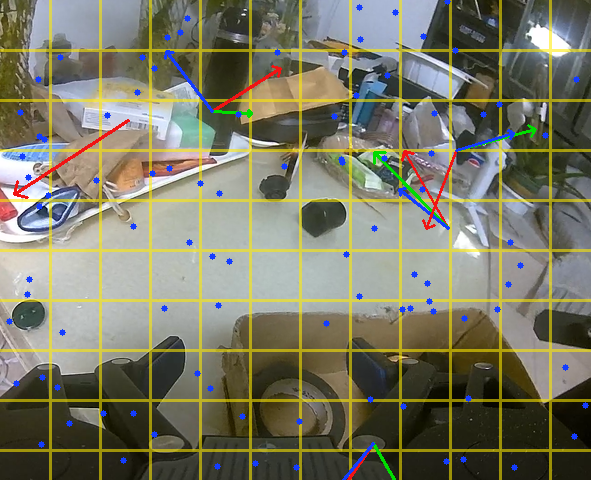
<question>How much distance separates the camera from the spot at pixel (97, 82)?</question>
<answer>about 443 mm</answer>
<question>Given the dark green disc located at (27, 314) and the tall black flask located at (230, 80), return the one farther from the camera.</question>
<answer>the tall black flask</answer>
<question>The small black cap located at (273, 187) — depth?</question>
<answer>about 449 mm</answer>
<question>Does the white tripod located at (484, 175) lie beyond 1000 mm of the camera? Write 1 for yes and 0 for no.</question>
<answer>0</answer>
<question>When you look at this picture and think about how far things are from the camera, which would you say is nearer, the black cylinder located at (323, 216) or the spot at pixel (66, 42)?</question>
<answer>the black cylinder located at (323, 216)</answer>
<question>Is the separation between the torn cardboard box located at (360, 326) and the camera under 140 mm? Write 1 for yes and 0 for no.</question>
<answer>0</answer>
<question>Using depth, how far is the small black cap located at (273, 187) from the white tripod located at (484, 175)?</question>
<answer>about 467 mm</answer>
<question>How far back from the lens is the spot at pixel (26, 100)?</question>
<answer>about 319 mm</answer>
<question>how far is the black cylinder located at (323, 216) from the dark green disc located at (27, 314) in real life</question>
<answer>about 334 mm</answer>
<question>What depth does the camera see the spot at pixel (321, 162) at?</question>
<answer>about 635 mm</answer>
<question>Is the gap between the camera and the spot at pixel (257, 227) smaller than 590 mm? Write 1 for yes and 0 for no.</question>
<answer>1</answer>
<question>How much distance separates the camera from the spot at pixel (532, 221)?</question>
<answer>about 1532 mm</answer>
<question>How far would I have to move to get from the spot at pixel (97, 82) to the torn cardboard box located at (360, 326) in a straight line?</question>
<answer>about 529 mm</answer>
